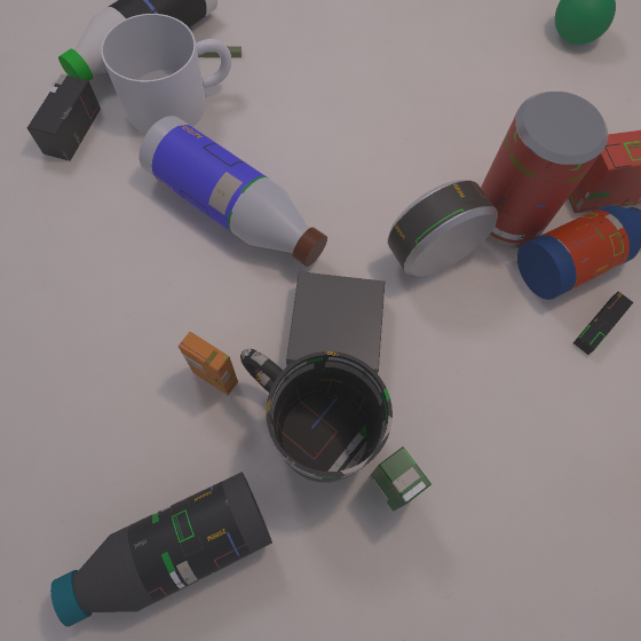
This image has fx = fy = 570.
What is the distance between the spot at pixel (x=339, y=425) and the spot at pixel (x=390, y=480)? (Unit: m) 0.079
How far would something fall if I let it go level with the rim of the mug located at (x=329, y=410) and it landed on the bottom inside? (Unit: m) 0.075
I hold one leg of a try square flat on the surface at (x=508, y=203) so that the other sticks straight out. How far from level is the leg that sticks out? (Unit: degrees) 0
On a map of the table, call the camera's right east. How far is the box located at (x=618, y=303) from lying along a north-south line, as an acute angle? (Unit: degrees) 40
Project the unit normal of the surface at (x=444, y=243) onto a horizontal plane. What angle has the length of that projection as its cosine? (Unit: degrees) 0
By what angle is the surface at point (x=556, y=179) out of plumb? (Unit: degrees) 0
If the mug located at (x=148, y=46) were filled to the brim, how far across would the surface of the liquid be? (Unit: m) 0.077
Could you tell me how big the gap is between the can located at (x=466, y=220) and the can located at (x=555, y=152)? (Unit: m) 0.007
